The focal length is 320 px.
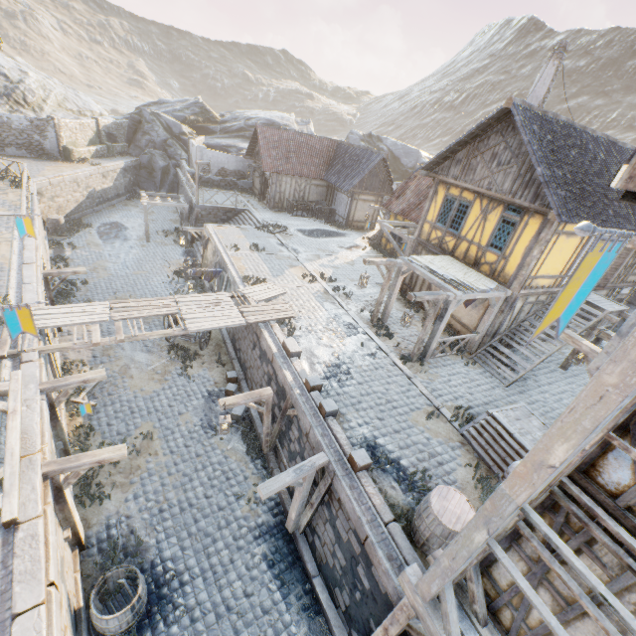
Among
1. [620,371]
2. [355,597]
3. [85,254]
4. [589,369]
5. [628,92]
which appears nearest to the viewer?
[620,371]

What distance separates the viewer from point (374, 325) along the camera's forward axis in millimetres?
13727

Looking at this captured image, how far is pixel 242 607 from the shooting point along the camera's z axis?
7.68 meters

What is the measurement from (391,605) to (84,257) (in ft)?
78.6

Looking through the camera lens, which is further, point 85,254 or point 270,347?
point 85,254

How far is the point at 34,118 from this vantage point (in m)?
25.4

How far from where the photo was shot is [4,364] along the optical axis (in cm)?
831

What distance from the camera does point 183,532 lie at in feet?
29.0

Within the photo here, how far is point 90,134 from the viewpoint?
101 feet

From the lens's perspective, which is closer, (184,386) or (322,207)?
(184,386)

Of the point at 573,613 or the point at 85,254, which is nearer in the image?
the point at 573,613

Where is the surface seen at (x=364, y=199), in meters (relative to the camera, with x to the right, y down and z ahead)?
(3.79, -9.73, 26.06)

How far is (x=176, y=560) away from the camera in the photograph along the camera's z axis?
826 centimetres

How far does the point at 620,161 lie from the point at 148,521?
22354mm

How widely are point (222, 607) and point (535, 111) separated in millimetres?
17926

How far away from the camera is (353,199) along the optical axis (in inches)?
1009

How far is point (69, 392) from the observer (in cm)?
835

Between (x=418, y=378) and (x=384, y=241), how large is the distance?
46.2 feet

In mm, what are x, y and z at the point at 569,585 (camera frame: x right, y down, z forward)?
(2946, 3132, 3719)

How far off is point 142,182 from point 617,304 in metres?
39.6

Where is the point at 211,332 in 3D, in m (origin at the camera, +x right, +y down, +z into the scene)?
(-5.27, 0.71, 15.70)

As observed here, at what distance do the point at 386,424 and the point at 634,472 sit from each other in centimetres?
624

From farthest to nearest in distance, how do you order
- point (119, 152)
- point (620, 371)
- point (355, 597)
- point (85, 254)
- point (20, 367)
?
point (119, 152) → point (85, 254) → point (20, 367) → point (355, 597) → point (620, 371)
